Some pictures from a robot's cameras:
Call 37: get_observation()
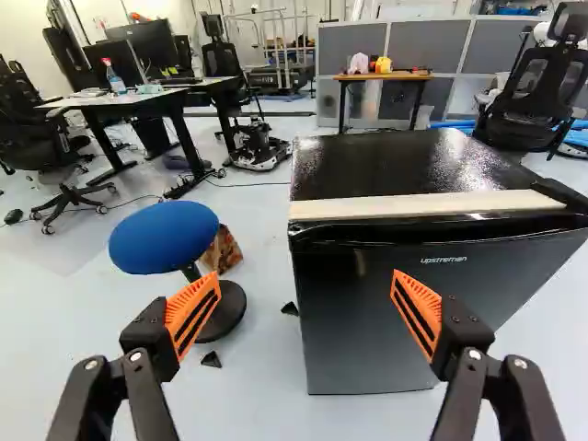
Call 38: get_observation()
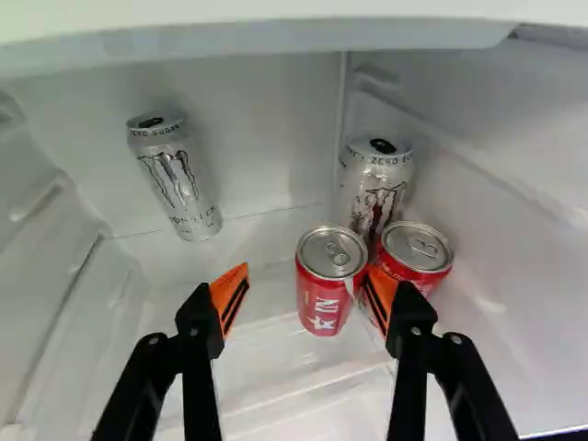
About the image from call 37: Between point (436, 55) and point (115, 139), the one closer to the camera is point (436, 55).
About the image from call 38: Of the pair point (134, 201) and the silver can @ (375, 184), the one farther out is point (134, 201).
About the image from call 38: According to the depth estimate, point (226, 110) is 275 mm from the camera.
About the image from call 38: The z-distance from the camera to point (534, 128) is 114 mm.
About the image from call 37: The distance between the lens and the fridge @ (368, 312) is 418 mm.
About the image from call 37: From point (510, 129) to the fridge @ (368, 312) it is 1908 mm.
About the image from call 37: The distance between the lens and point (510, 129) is 1467 mm.
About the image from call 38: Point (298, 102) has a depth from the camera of 287 mm.
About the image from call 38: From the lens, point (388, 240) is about 178 mm away.
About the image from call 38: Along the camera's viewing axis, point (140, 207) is 324 mm out.
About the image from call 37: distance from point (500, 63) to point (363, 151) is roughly 3117 mm
